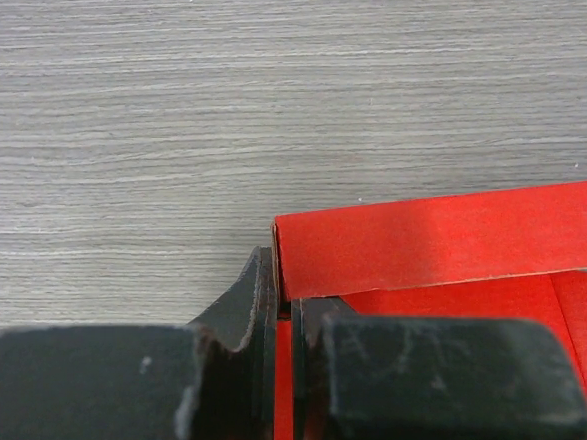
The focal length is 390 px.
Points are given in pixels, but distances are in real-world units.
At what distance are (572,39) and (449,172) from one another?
99mm

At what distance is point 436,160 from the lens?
0.19m

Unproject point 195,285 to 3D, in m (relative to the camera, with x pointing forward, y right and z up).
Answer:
(0.185, -0.046, -0.031)

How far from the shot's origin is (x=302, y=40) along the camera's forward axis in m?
0.21

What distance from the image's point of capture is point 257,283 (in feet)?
0.36

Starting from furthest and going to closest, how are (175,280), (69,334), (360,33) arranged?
1. (360,33)
2. (175,280)
3. (69,334)

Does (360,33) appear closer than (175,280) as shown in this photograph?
No

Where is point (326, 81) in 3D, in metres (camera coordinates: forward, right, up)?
(0.202, 0.017, 0.072)

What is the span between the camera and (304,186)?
19.2 cm

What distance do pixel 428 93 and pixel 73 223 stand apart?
19.0 cm

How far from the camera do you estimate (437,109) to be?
0.644 ft

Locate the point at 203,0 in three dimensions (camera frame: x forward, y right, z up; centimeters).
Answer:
(21.4, -5.0, 12.2)

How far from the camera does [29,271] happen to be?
19.0cm

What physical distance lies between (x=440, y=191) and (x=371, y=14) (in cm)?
10.3

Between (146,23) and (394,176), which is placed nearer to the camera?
(394,176)

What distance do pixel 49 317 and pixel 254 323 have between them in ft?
0.50

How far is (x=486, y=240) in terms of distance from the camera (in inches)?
3.87

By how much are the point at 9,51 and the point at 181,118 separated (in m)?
0.11

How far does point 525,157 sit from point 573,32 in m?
0.07

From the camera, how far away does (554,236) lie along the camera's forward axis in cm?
9.8

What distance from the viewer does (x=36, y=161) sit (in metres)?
0.20

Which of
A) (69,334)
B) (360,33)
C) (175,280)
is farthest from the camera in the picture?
(360,33)

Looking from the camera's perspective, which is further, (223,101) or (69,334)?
(223,101)
